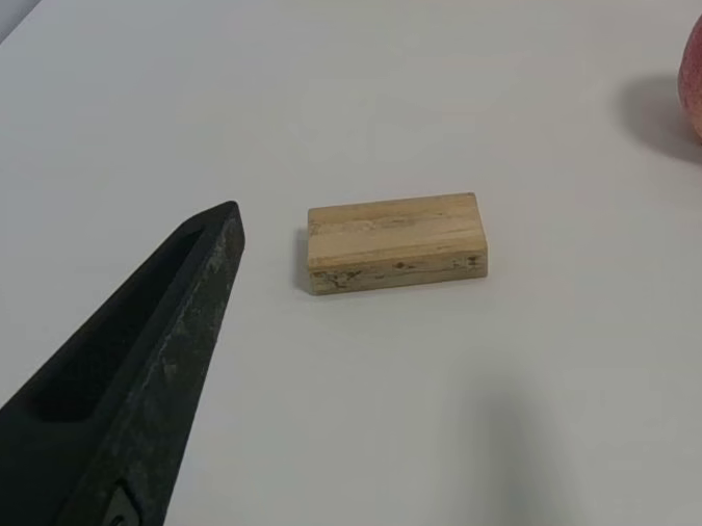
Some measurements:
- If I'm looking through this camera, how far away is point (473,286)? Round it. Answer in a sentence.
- Its depth is about 0.23 meters.
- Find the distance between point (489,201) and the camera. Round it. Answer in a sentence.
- The camera is 0.26 meters from point (489,201).
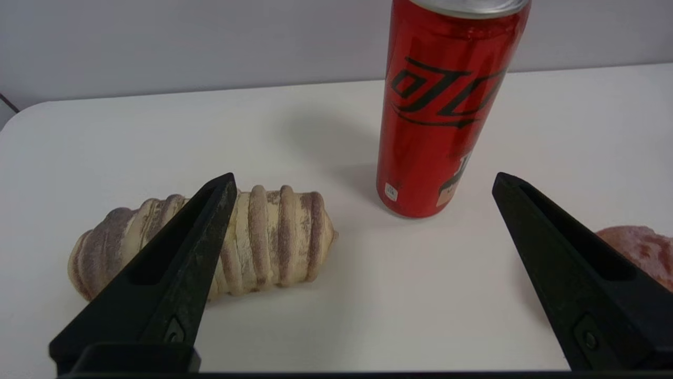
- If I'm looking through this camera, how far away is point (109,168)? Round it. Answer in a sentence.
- Its depth is about 0.29 meters.
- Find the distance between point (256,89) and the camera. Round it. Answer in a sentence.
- The camera is 0.35 meters from point (256,89).
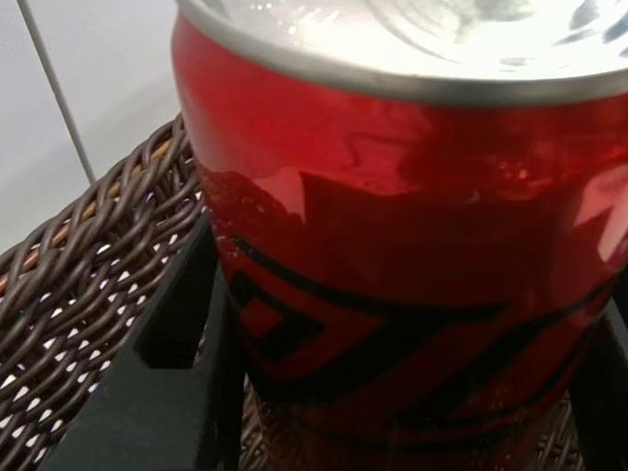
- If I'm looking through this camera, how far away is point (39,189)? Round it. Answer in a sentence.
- Its depth is about 0.29 meters.
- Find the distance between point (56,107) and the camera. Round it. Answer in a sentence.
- The camera is 0.28 meters from point (56,107).
